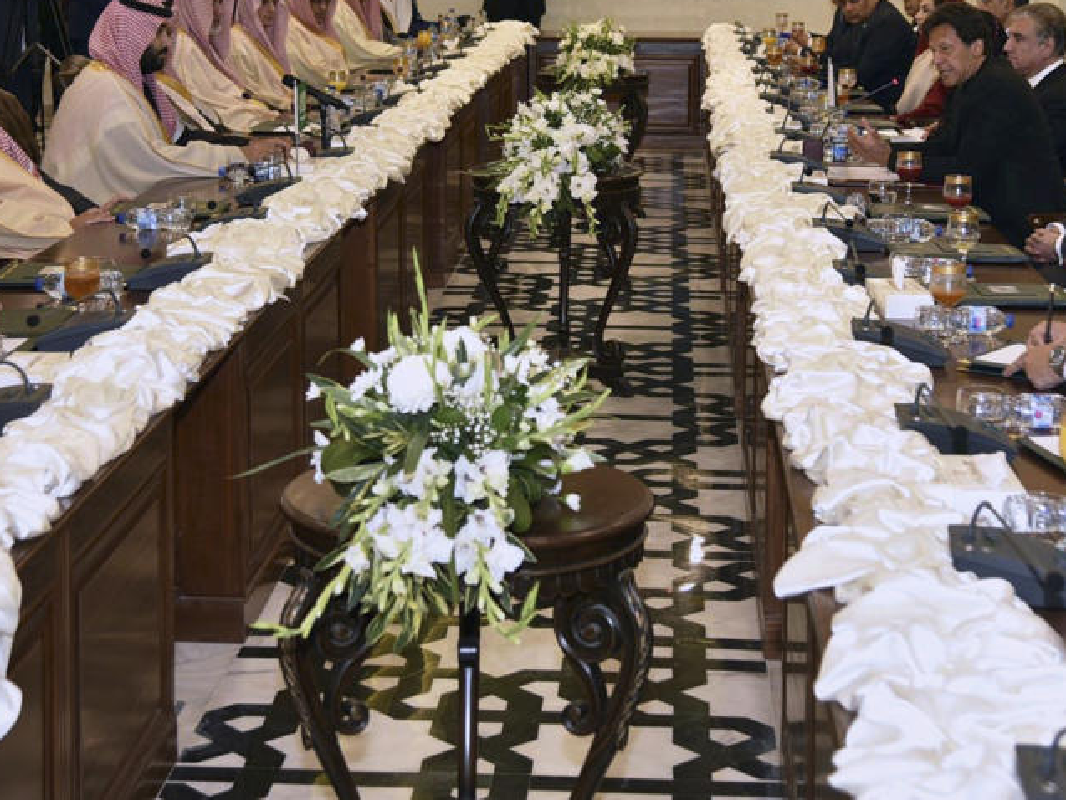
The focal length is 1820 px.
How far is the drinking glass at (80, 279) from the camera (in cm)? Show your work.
Edge pixels: (82, 256), (82, 302)
Physical size ≈ 9.2 cm
Apparent size = 302 - 256 = 46 px
Depth = focal length * physical size / apparent size = 1820 * 9.2 / 46 = 364.0 cm
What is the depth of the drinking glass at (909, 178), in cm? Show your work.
Edge pixels: (908, 148), (908, 207)
Physical size ≈ 19.0 cm
Apparent size = 207 - 148 = 59 px
Depth = focal length * physical size / apparent size = 1820 * 19.0 / 59 = 586.1 cm
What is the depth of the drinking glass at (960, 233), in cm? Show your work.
Edge pixels: (966, 206), (966, 260)
Physical size ≈ 14.2 cm
Apparent size = 260 - 206 = 54 px
Depth = focal length * physical size / apparent size = 1820 * 14.2 / 54 = 478.6 cm
